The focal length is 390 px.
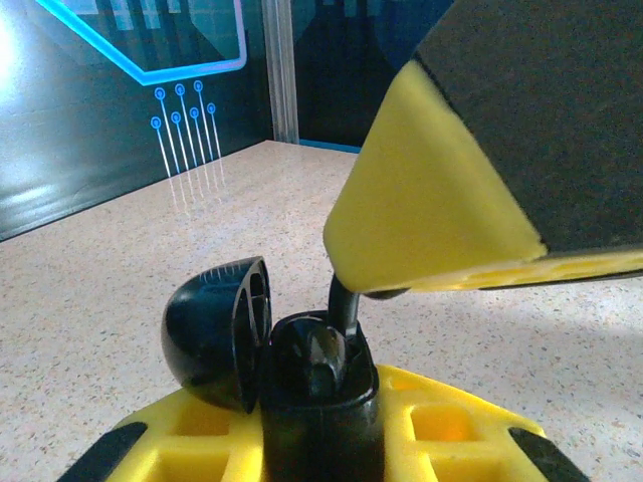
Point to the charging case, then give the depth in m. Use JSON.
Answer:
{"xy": [319, 377], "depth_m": 0.059}

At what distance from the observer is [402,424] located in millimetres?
61

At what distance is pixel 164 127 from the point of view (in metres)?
0.597

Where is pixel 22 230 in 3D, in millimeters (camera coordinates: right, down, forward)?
(-363, -12, 470)

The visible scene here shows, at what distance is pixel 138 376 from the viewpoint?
0.270 meters

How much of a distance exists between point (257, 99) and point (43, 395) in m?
0.617

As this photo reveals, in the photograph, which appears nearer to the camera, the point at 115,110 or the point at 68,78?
the point at 68,78

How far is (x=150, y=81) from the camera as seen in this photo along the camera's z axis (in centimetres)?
56.3

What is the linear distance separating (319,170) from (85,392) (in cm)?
45.0

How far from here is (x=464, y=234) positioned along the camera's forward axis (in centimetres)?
5.5

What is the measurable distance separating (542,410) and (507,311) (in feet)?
0.305

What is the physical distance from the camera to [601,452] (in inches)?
8.27

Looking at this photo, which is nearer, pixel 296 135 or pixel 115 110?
pixel 115 110

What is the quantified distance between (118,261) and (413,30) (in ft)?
1.775

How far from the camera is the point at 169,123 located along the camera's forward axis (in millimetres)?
604

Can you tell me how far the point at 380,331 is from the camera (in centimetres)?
29.9

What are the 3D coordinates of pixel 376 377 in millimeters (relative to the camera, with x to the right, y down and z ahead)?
(9, 23, 65)

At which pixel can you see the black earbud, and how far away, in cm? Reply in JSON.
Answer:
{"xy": [344, 301], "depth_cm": 7.9}

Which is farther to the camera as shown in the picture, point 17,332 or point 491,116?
point 17,332
